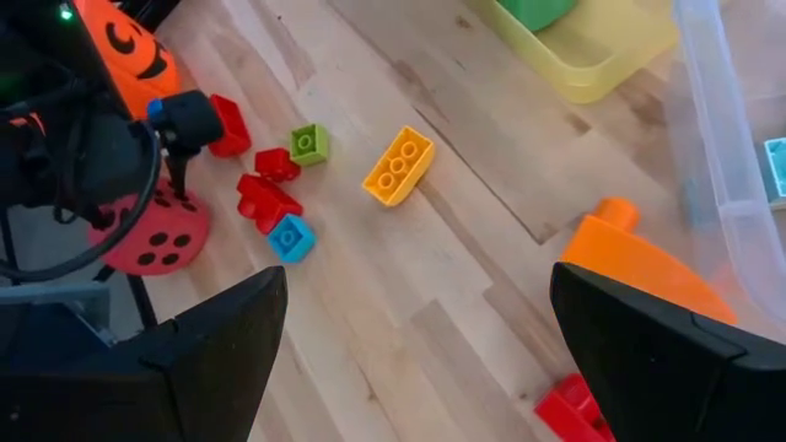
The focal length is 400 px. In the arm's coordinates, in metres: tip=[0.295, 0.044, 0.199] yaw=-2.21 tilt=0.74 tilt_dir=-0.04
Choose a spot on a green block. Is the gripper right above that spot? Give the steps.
Green block: pixel (310, 136)
Going straight down, the gripper lands at: (537, 304)
Error right in the image ≈ -0.192 m
Error up in the image ≈ 0.159 m
Image right, in the arm's axes = (cos(yaw), sin(yaw)) = (cos(-2.21), sin(-2.21)) = (-0.597, -0.803)
Image up, in the arm's axes = (-sin(yaw), cos(yaw)) = (0.803, -0.597)
Move = error right × image right + error up × image up = -0.192 × (-0.597, -0.803) + 0.159 × (0.803, -0.597) = (0.242, 0.059) m
Target = tip + move = (0.295, 0.044) + (0.242, 0.059) = (0.537, 0.103) m
Length of the move = √(0.242² + 0.059²) = 0.249 m
Lined up (within 0.02 m)? 0.249 ≥ 0.02, so no
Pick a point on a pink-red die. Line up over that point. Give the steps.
Pink-red die: pixel (162, 244)
Going straight down, the gripper lands at: (537, 304)
Error right in the image ≈ -0.339 m
Error up in the image ≈ 0.058 m
Image right, in the arm's axes = (cos(yaw), sin(yaw)) = (cos(-2.21), sin(-2.21)) = (-0.597, -0.803)
Image up, in the arm's axes = (-sin(yaw), cos(yaw)) = (0.803, -0.597)
Move = error right × image right + error up × image up = -0.339 × (-0.597, -0.803) + 0.058 × (0.803, -0.597) = (0.249, 0.238) m
Target = tip + move = (0.295, 0.044) + (0.249, 0.238) = (0.544, 0.282) m
Length of the move = √(0.249² + 0.238²) = 0.344 m
Lined up before moving (within 0.02 m)? 0.344 ≥ 0.02, so no
